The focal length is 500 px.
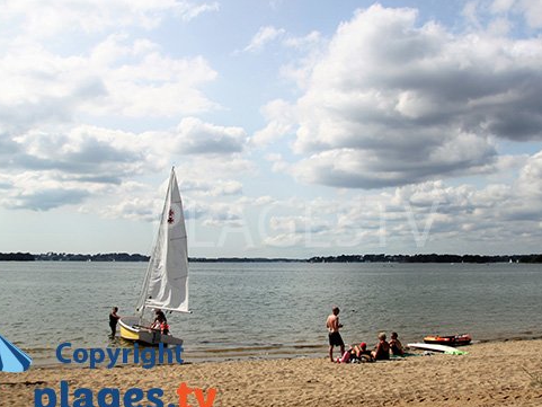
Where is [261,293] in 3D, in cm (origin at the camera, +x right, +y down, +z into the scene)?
(-120, 1206, 6665)

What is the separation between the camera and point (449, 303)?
48.8m

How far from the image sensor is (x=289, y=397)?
1280 cm

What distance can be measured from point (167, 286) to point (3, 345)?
11.8 m

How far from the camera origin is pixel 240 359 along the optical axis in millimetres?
21059

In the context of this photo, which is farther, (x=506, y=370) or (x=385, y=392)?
(x=506, y=370)

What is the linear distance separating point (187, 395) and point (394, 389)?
5546 millimetres

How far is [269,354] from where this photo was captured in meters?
22.4

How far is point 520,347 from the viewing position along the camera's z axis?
71.7 ft

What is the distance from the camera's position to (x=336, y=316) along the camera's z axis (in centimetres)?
1774

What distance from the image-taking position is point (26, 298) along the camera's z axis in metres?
54.2

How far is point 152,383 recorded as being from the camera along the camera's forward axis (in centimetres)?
1459

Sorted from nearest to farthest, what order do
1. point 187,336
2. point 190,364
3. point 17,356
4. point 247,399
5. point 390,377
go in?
point 17,356, point 247,399, point 390,377, point 190,364, point 187,336

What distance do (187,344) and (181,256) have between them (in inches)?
230

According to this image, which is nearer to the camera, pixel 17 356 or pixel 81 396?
pixel 17 356

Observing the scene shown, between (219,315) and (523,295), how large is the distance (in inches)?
1589

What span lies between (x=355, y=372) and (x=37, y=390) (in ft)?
30.1

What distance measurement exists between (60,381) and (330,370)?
830 centimetres

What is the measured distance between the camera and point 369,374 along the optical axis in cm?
1543

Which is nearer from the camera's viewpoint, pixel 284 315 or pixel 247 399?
pixel 247 399

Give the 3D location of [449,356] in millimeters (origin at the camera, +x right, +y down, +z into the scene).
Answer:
(6873, 5931, 19265)

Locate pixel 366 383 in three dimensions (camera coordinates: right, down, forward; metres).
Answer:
(2.72, 5.13, 14.17)

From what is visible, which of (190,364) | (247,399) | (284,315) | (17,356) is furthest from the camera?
(284,315)
